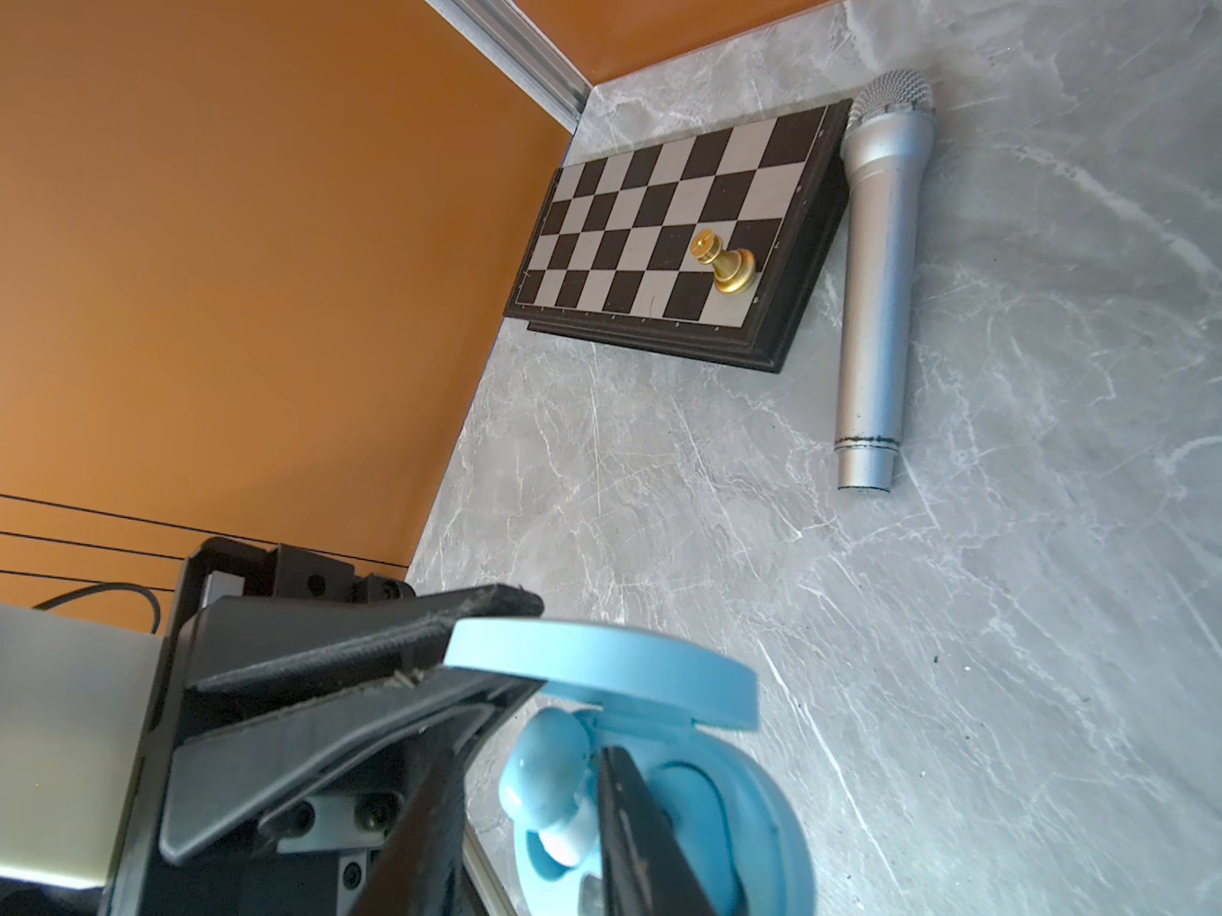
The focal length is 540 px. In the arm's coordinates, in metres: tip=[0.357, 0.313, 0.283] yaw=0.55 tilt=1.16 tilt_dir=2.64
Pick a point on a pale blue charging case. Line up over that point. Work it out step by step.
Pale blue charging case: pixel (736, 835)
Where the gripper would land: (557, 772)
Gap right in the image ~ 0.028 m
Gap up in the image ~ -0.008 m
Image right, in the arm's axes = (cos(yaw), sin(yaw)) = (cos(0.55), sin(0.55)) = (0.853, 0.523)
Image up, in the arm's axes = (-sin(yaw), cos(yaw)) = (-0.523, 0.853)
Move = gap right * image right + gap up * image up = 0.028 * (0.853, 0.523) + (-0.008) * (-0.523, 0.853) = (0.028, 0.008) m
Goal = tip + move = (0.357, 0.313) + (0.028, 0.008) = (0.385, 0.321) m
Distance to move = sqrt(0.028**2 + 0.008**2) = 0.029 m
Lined up before moving (within 0.02 m)? 0.029 >= 0.02, so no
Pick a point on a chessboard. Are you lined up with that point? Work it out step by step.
Chessboard: pixel (662, 217)
Where the gripper would land: (557, 772)
Gap right in the image ~ -0.081 m (as if seen from straight overhead; perspective puts the point's pixel right of the landing spot)
Gap up in the image ~ 0.364 m
Image right, in the arm's axes = (cos(yaw), sin(yaw)) = (cos(0.55), sin(0.55)) = (0.853, 0.523)
Image up, in the arm's axes = (-sin(yaw), cos(yaw)) = (-0.523, 0.853)
Move = gap right * image right + gap up * image up = -0.081 * (0.853, 0.523) + 0.364 * (-0.523, 0.853) = (-0.259, 0.268) m
Goal = tip + move = (0.357, 0.313) + (-0.259, 0.268) = (0.098, 0.581) m
Distance to move = sqrt((-0.259)**2 + 0.268**2) = 0.373 m
Lined up (within 0.02 m)? 0.373 >= 0.02, so no
